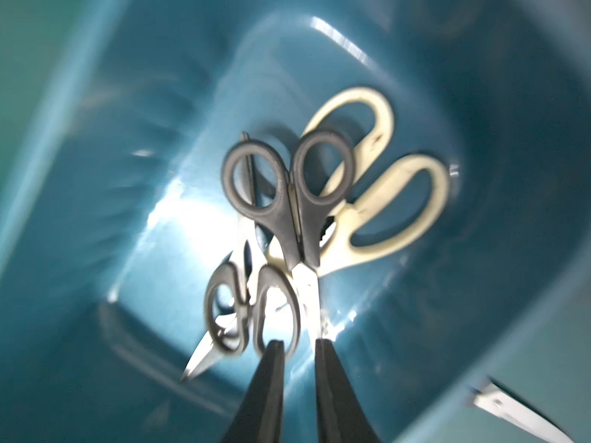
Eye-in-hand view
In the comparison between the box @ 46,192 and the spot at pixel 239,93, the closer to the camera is the box @ 46,192.
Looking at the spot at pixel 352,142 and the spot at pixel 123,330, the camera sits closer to the spot at pixel 352,142.
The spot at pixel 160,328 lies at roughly 6.3 inches from the camera.
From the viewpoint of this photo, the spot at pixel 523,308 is 3.8 inches away.
